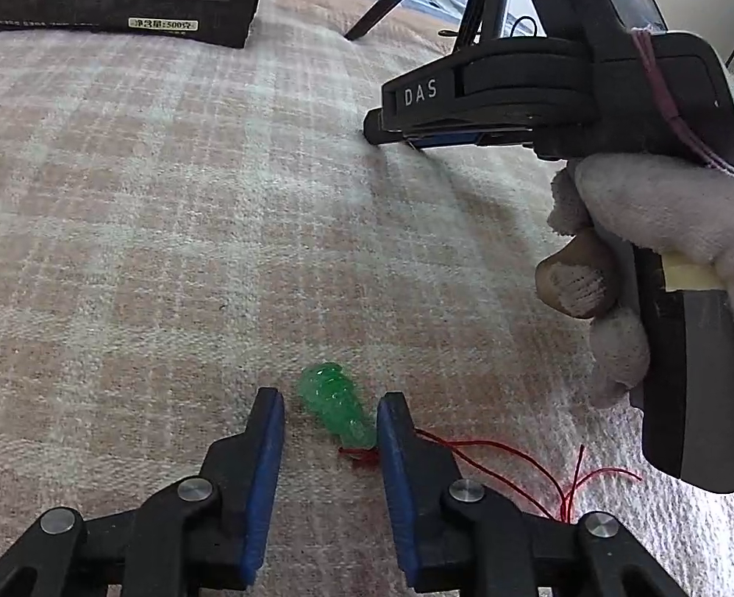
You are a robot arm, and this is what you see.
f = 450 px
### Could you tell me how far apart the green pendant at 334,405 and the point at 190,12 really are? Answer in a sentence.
The actual distance between the green pendant at 334,405 and the point at 190,12 is close to 25.3 cm.

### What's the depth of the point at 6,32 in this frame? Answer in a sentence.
In this image, the depth of the point at 6,32 is roughly 19.0 cm.

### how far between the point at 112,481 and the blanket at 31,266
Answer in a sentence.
The direct distance between the point at 112,481 and the blanket at 31,266 works out to 7.4 cm.

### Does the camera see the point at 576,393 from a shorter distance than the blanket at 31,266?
no

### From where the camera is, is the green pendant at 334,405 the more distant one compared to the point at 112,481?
yes

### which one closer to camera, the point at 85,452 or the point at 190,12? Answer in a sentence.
Comparing the point at 85,452 and the point at 190,12, the smaller distance from the camera belongs to the point at 85,452.

